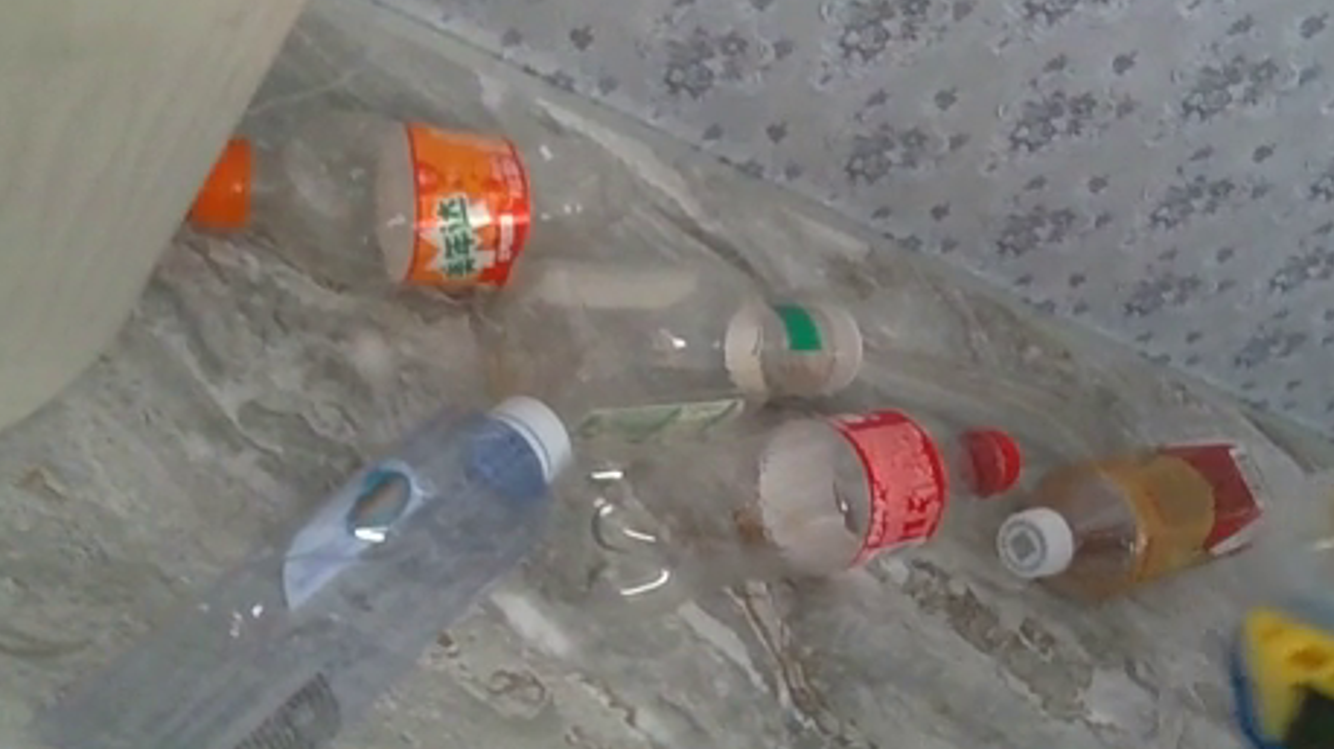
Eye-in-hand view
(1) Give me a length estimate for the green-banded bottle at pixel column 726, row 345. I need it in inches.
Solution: Best guess, 6.4 inches.
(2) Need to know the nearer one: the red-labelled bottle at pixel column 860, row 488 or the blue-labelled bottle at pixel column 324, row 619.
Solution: Pretty sure it's the blue-labelled bottle.
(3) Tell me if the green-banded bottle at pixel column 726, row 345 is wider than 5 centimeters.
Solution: Yes
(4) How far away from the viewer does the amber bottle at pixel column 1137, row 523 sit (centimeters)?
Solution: Somewhere near 52.8 centimeters.
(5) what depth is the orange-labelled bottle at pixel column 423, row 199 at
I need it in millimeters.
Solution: Somewhere near 397 millimeters.
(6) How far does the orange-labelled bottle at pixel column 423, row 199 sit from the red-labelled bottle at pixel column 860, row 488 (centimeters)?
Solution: ~19.4 centimeters
